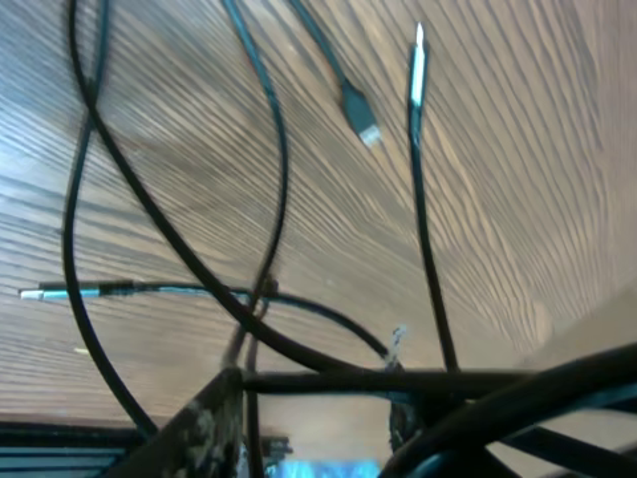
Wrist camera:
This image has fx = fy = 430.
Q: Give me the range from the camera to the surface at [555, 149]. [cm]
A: 37.0
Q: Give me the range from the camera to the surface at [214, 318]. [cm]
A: 33.1
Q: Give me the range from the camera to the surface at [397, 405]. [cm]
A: 8.7
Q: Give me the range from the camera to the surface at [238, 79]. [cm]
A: 21.2
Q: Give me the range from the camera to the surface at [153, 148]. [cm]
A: 21.8
